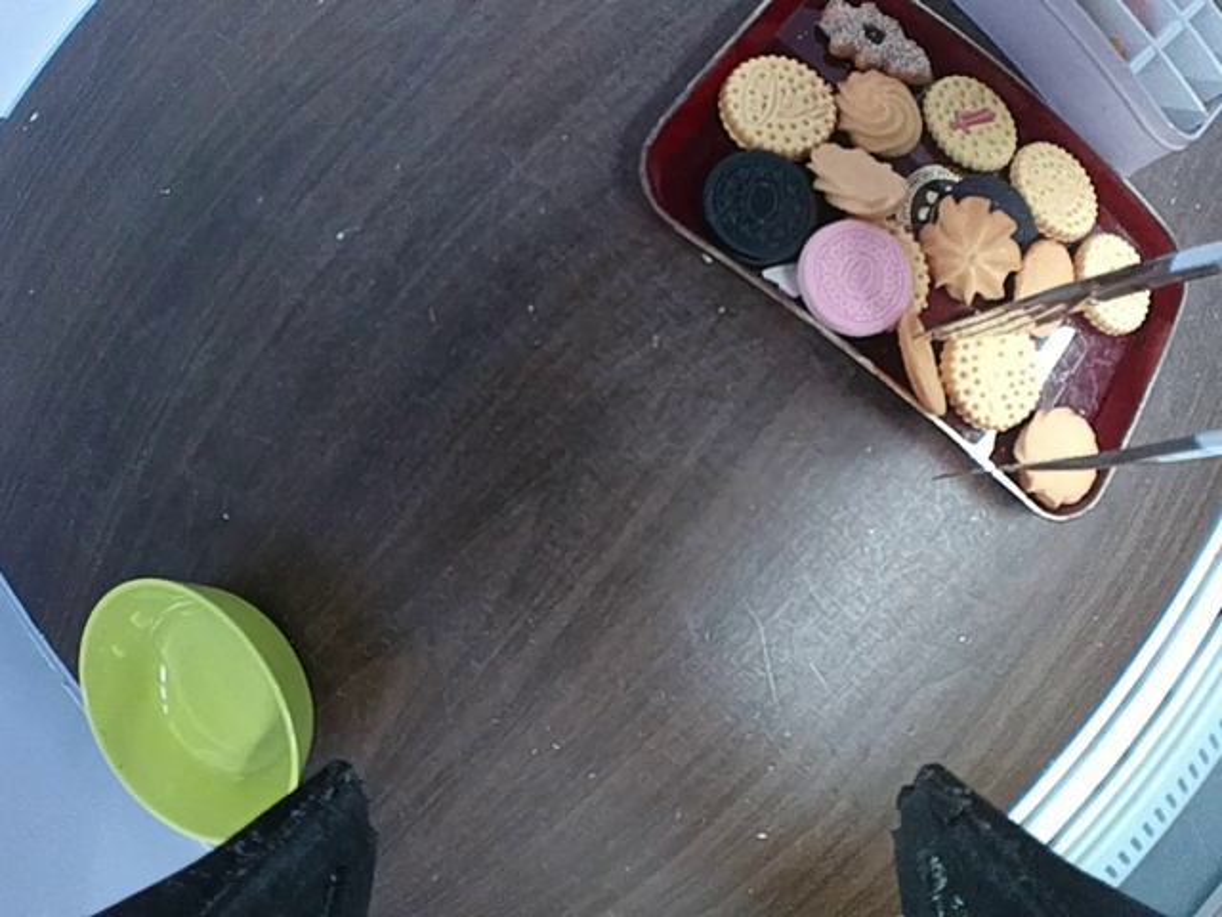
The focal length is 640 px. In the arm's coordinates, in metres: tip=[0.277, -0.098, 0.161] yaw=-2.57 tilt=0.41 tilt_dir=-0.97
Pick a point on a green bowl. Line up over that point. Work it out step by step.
Green bowl: at (197, 692)
Going straight down, the gripper lands at: (638, 609)
Error right in the picture ≈ -0.196 m
Error up in the picture ≈ -0.046 m
Picture right, in the arm's axes = (cos(yaw), sin(yaw)) = (cos(-2.57), sin(-2.57)) = (-0.841, -0.541)
Picture up, in the arm's axes = (-sin(yaw), cos(yaw)) = (0.541, -0.841)
Move = error right × picture right + error up × picture up = -0.196 × (-0.841, -0.541) + (-0.046) × (0.541, -0.841) = (0.140, 0.145) m
Goal = tip + move = (0.277, -0.098) + (0.140, 0.145) = (0.417, 0.047) m
Length of the move = √(0.140² + 0.145²) = 0.202 m
Lined up before moving (within 0.02 m)? 0.202 ≥ 0.02, so no
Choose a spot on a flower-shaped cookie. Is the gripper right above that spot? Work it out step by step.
Flower-shaped cookie: at (974, 253)
Going straight down, the gripper lands at: (638, 609)
Error right in the picture ≈ 0.132 m
Error up in the picture ≈ 0.141 m
Picture right, in the arm's axes = (cos(yaw), sin(yaw)) = (cos(-2.57), sin(-2.57)) = (-0.841, -0.541)
Picture up, in the arm's axes = (-sin(yaw), cos(yaw)) = (0.541, -0.841)
Move = error right × picture right + error up × picture up = 0.132 × (-0.841, -0.541) + 0.141 × (0.541, -0.841) = (-0.035, -0.190) m
Goal = tip + move = (0.277, -0.098) + (-0.035, -0.190) = (0.242, -0.288) m
Length of the move = √((-0.035)² + (-0.190)²) = 0.193 m
Lined up (within 0.02 m)? 0.193 ≥ 0.02, so no
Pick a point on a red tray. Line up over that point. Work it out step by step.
Red tray: at (1104, 373)
Going straight down, the gripper lands at: (638, 609)
Error right in the picture ≈ 0.217 m
Error up in the picture ≈ 0.101 m
Picture right, in the arm's axes = (cos(yaw), sin(yaw)) = (cos(-2.57), sin(-2.57)) = (-0.841, -0.541)
Picture up, in the arm's axes = (-sin(yaw), cos(yaw)) = (0.541, -0.841)
Move = error right × picture right + error up × picture up = 0.217 × (-0.841, -0.541) + 0.101 × (0.541, -0.841) = (-0.128, -0.202) m
Goal = tip + move = (0.277, -0.098) + (-0.128, -0.202) = (0.149, -0.300) m
Length of the move = √((-0.128)² + (-0.202)²) = 0.239 m
Lined up before moving (within 0.02 m)? 0.239 ≥ 0.02, so no
